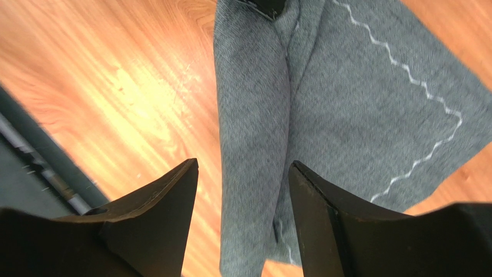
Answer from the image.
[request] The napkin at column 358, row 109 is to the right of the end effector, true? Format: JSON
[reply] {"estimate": true}
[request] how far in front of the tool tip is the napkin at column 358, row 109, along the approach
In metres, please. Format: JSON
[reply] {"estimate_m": 0.069}
